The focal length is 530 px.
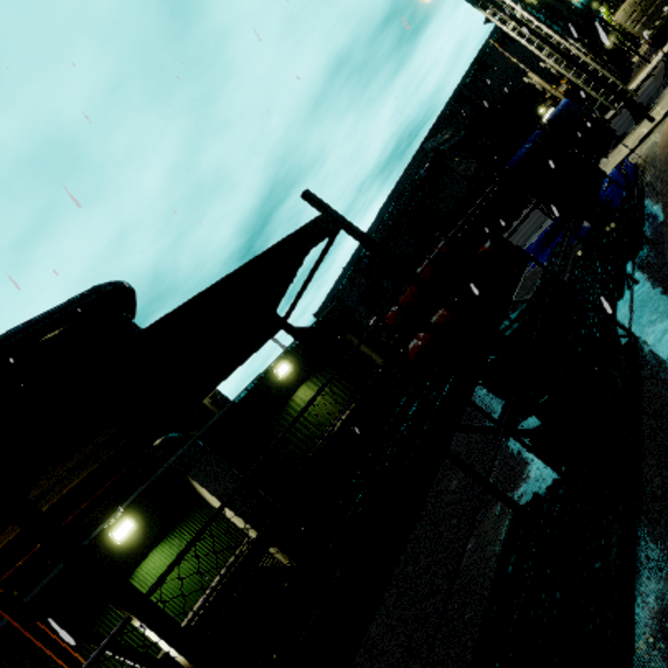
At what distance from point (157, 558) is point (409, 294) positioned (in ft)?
26.3

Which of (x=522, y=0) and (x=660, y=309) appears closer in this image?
(x=660, y=309)

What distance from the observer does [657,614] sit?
403 cm

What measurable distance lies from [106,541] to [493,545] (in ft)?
25.5

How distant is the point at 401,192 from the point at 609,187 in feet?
109

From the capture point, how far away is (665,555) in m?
4.41

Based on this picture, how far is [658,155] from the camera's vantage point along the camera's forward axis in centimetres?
1567

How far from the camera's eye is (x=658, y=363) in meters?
6.93

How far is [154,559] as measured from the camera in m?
10.7

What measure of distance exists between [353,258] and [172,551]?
154ft

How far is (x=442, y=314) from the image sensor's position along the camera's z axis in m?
6.46

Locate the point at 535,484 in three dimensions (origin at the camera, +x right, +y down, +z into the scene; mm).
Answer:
(2876, 2182, 7498)

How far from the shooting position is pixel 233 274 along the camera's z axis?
15.5 feet

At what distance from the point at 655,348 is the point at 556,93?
20.6 m

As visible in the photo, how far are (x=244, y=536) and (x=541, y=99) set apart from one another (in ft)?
185

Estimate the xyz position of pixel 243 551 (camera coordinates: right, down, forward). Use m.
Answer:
(-2.09, 4.99, 11.64)

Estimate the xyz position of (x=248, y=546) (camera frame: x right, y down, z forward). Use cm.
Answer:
(-192, 474, 1133)

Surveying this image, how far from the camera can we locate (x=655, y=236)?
35.5ft

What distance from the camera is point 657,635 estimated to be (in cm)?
388
